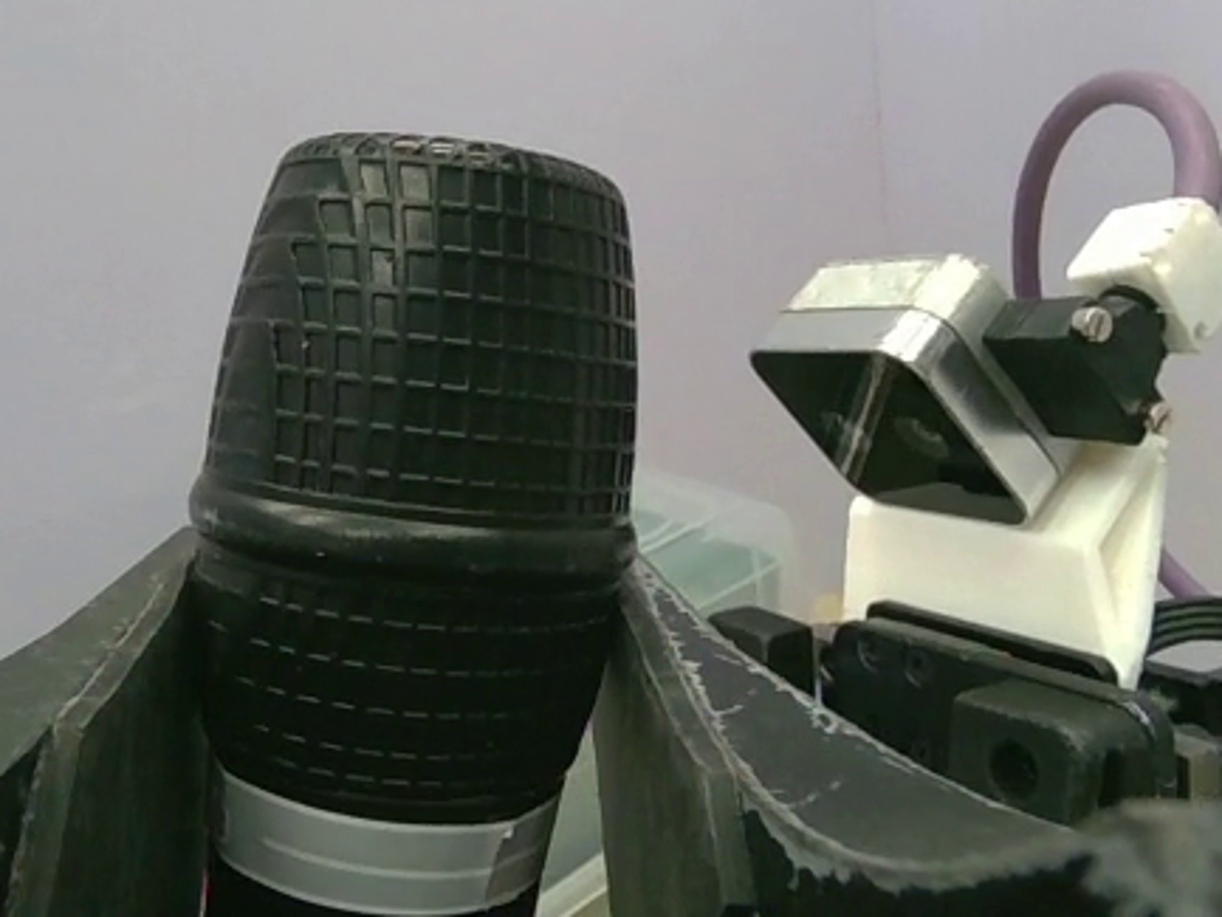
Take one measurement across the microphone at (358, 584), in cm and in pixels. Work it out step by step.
Actual size: about 3.6 cm
Endpoints: (193, 584), (616, 584)
Size in pixels = 616 - 193 = 423 px
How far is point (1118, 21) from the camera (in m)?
0.666
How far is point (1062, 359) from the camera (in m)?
0.183
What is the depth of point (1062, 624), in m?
0.189
